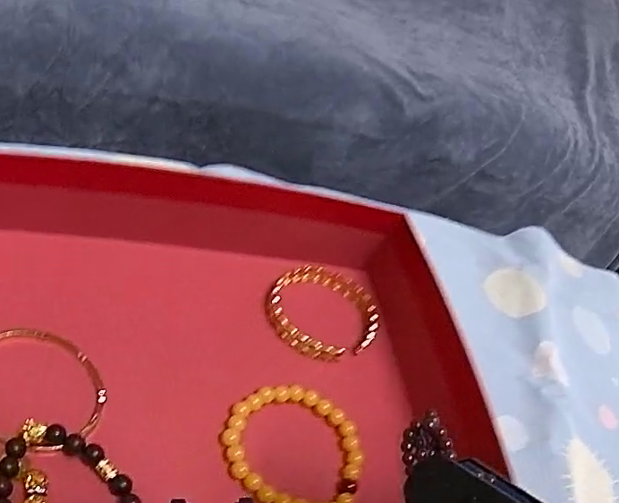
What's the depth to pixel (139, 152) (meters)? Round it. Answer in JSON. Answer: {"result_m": 0.74}
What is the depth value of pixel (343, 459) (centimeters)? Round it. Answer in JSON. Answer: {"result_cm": 23}
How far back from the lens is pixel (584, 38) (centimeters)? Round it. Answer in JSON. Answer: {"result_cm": 112}
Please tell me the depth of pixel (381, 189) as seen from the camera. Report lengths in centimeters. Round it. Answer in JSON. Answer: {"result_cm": 88}
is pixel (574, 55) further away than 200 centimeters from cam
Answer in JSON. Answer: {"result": false}
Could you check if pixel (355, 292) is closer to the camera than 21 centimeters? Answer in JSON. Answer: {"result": false}
